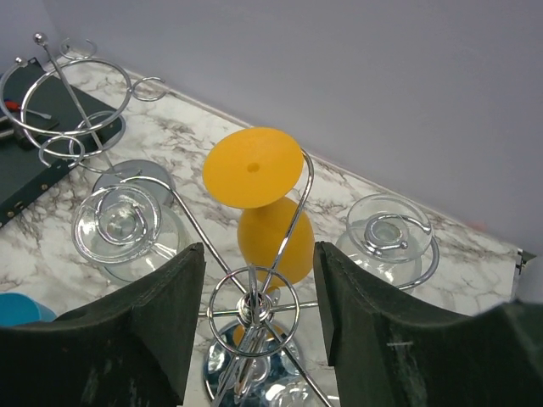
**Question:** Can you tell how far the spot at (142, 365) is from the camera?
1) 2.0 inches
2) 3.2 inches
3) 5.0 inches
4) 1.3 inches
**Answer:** 2) 3.2 inches

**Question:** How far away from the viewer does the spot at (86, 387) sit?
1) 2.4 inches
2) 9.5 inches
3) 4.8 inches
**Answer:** 1) 2.4 inches

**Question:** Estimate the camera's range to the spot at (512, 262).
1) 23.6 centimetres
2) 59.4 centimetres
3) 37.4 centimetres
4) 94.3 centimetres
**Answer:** 2) 59.4 centimetres

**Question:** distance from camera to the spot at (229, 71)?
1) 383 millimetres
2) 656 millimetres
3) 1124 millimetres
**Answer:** 2) 656 millimetres

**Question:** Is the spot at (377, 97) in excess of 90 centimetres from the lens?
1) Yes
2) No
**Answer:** 2) No

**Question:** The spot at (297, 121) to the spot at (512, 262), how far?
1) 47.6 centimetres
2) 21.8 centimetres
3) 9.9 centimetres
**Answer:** 1) 47.6 centimetres

